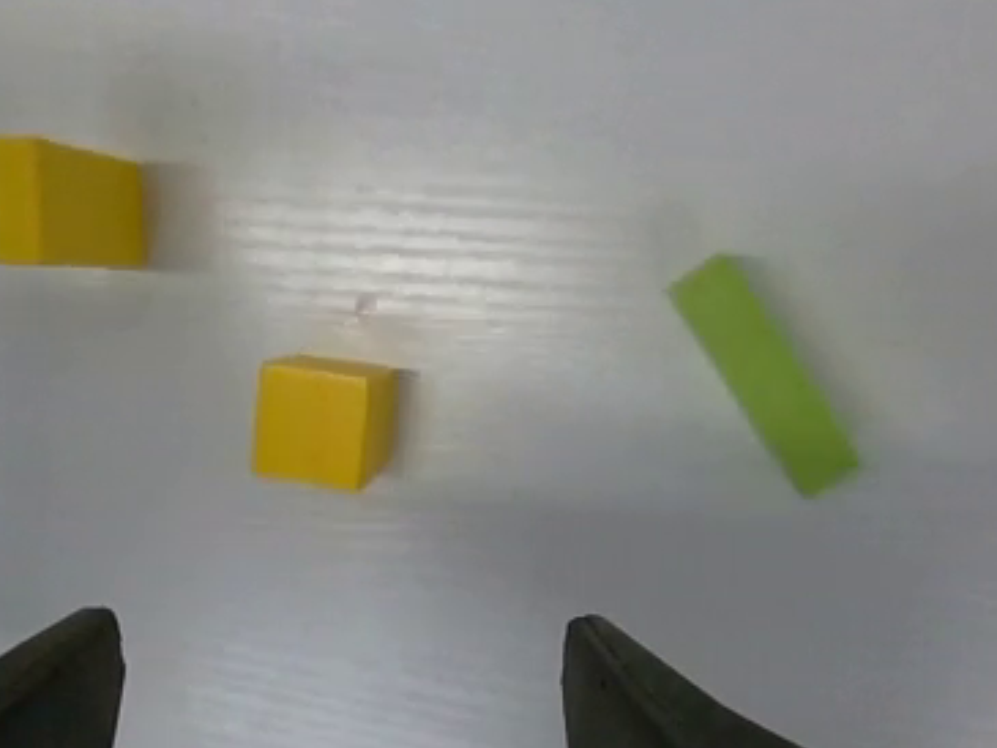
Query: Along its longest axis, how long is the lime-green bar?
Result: 4.8 cm
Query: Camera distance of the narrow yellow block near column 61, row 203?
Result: 21.5 cm
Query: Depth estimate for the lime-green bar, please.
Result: 20.3 cm
